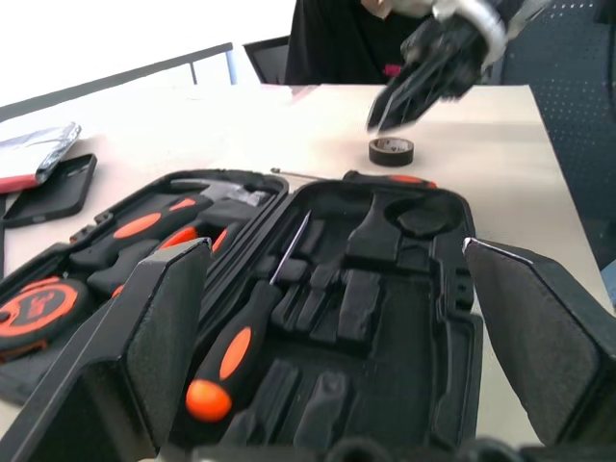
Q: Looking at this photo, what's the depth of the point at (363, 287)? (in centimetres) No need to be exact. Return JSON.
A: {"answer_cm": 22}
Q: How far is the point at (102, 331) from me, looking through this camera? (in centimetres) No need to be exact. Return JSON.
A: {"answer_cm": 6}
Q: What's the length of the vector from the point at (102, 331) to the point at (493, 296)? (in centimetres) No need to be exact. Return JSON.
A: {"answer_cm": 8}
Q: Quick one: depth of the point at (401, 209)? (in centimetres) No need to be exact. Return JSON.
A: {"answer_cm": 31}
